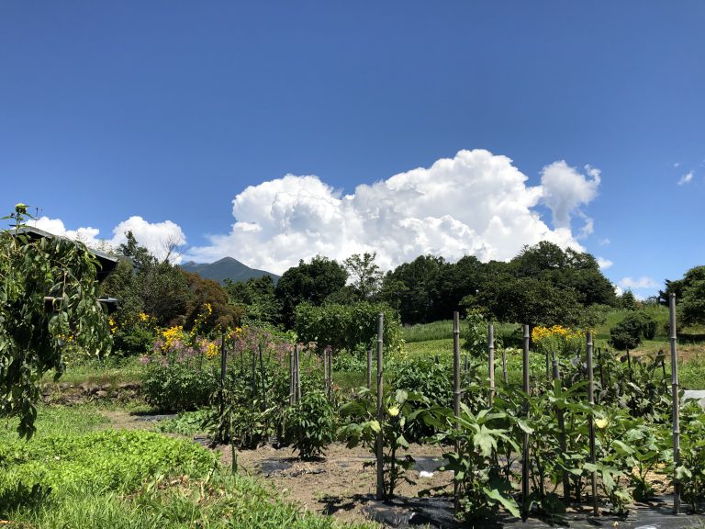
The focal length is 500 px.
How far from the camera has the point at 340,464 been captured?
585 centimetres

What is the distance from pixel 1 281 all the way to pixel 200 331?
19.9 metres

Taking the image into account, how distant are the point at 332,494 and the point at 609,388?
331cm

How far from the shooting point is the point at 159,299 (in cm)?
2255

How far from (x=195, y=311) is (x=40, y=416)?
14.7m

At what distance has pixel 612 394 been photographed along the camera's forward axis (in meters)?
5.61

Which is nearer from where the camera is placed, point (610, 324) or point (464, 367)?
point (464, 367)

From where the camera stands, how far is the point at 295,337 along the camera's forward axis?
726 inches

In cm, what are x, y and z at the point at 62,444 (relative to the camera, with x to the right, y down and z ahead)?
(-362, 225, 627)

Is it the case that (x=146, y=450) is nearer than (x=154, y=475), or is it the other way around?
(x=154, y=475)

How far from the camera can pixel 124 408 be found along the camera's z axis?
37.2 feet

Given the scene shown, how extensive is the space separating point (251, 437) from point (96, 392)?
7051 mm

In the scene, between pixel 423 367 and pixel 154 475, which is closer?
pixel 154 475

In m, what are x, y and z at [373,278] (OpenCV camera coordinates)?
(1.78, 1.23, 43.31)

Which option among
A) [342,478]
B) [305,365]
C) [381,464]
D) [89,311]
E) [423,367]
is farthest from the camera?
[305,365]

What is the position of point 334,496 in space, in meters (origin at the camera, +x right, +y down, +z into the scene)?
(-0.16, 2.08, 4.49)

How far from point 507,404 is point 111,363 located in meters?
14.5

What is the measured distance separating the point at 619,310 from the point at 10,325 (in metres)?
37.9

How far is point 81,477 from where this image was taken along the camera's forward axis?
4512 mm

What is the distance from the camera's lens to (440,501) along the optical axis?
13.6 feet

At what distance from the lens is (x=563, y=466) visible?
3541 millimetres

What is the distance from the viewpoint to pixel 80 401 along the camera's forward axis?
11.9 meters

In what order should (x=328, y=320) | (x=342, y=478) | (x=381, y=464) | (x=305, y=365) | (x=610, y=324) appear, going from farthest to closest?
(x=610, y=324)
(x=328, y=320)
(x=305, y=365)
(x=342, y=478)
(x=381, y=464)
